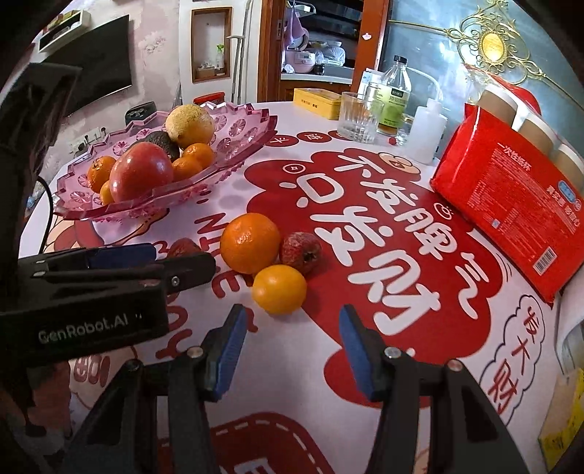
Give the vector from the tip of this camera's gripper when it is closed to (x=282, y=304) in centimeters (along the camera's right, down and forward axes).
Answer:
(-0.8, -0.3, 0.7)

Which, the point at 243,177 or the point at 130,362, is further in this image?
the point at 243,177

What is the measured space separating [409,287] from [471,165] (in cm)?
20.4

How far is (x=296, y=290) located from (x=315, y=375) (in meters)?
0.058

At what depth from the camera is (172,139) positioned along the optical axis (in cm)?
22.2

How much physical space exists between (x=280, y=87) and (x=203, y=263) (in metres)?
1.413

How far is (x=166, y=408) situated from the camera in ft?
0.327

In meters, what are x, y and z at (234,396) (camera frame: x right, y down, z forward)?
(-0.036, 0.090, 0.113)

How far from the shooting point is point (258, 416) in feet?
0.349

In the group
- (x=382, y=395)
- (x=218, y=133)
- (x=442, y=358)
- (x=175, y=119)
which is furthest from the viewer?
(x=218, y=133)

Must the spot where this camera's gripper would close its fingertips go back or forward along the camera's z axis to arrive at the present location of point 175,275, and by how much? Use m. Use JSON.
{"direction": "back", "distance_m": 0.026}

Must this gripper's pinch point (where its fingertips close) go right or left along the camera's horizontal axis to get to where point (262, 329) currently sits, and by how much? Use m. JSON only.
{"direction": "left", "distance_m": 0.022}

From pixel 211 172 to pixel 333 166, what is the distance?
20.3 centimetres

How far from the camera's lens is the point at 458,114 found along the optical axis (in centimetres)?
32.6

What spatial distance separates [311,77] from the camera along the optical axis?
1.125m

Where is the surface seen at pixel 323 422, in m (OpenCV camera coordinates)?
(0.019, 0.105, 0.106)

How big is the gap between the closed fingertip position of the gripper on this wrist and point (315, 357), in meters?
0.036

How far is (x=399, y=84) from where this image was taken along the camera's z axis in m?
0.341

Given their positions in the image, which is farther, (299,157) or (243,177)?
(299,157)

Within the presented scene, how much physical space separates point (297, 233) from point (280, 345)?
0.080m

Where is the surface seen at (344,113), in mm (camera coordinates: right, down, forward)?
(96, -260, 357)

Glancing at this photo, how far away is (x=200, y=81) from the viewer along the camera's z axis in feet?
3.794

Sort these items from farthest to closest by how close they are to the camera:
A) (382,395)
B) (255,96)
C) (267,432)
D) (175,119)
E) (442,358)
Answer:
(255,96), (175,119), (442,358), (267,432), (382,395)

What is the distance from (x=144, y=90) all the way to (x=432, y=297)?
6.328 feet

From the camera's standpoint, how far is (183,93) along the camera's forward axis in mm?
1175

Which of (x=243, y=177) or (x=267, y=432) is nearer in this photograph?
(x=267, y=432)

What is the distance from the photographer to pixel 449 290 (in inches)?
6.88
